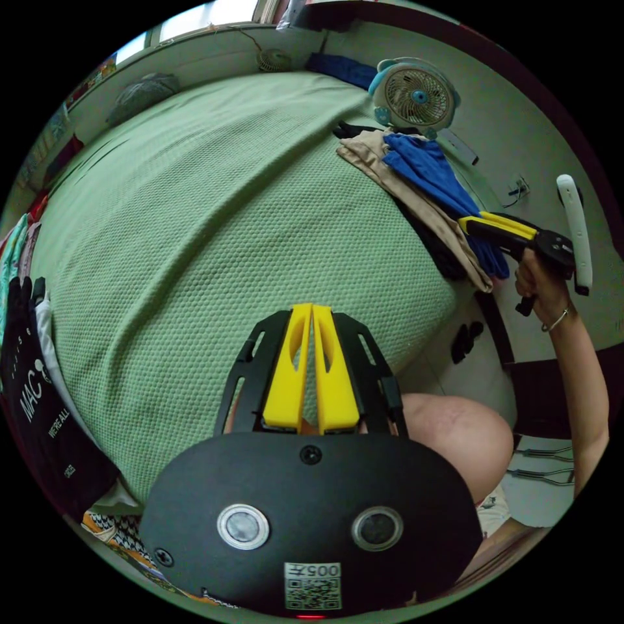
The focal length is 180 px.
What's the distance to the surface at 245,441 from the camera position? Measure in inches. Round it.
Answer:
2 inches.
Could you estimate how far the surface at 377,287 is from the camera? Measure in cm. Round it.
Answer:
24 centimetres.
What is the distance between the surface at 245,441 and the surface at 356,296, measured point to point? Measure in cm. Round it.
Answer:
21 centimetres.
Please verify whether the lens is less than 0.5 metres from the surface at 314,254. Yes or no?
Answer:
Yes.
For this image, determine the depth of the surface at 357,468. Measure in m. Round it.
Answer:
0.04 metres.
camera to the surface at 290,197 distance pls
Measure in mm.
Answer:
247 millimetres.
